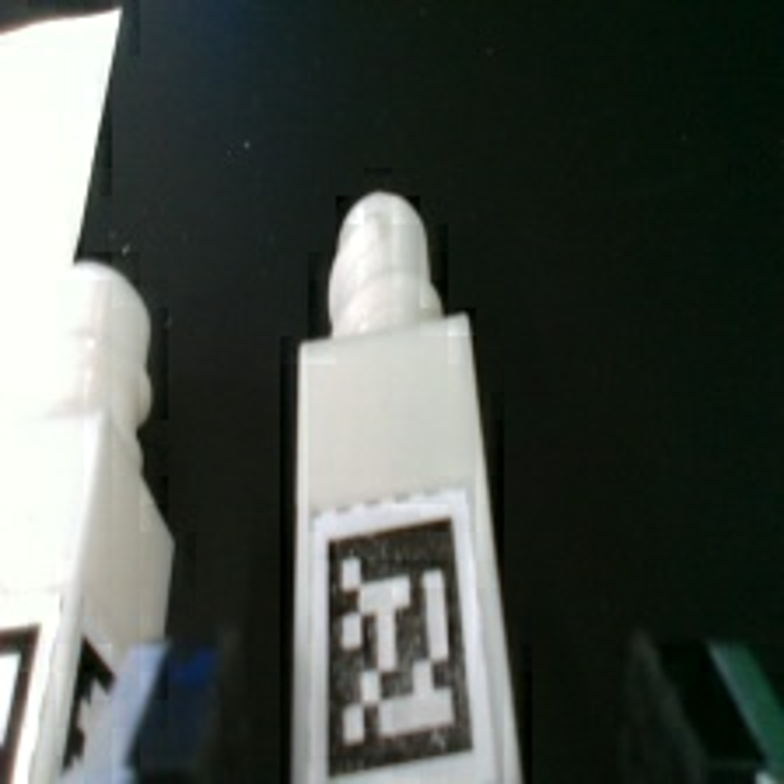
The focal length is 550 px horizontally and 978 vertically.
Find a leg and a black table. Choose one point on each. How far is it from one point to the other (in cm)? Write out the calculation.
Leg: at (390, 421), depth ≈ 9.1 cm
Black table: at (229, 211), depth ≈ 15.3 cm
Gap in the image plane ≈ 5.4 cm
Depth gap = 15.3 − 9.1 = 6.2 cm
Distance = √(gap in the image plane² + depth gap²) = √(5.4² + 6.2²) = 8.2 cm
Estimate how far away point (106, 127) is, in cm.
16.8
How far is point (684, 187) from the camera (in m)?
0.145
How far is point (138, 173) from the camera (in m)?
0.160
